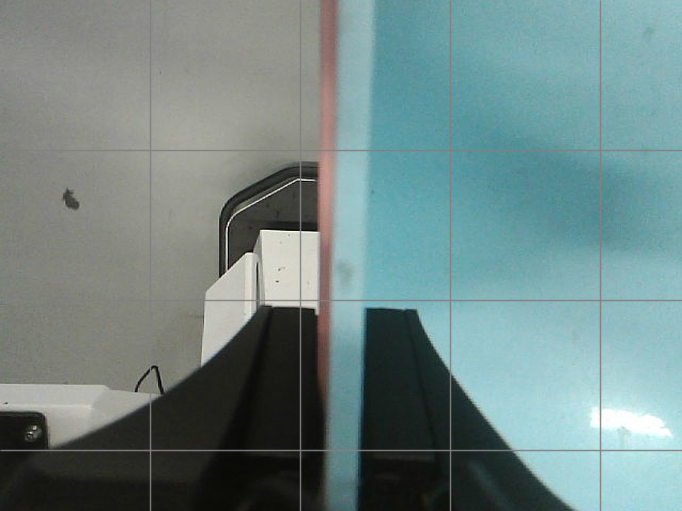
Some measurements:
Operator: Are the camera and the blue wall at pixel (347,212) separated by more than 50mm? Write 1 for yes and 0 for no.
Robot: 1
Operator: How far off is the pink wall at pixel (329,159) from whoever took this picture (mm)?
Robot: 82
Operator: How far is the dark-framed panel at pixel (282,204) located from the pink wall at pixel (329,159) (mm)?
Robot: 964
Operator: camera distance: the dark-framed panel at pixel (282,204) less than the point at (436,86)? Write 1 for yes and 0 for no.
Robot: 0
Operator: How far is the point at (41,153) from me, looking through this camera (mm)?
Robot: 968
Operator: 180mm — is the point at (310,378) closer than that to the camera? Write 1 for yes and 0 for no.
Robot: 1
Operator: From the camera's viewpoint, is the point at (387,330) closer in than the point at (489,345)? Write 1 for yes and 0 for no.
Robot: 1
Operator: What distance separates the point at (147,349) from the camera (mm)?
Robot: 1032
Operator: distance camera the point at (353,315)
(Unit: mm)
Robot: 83
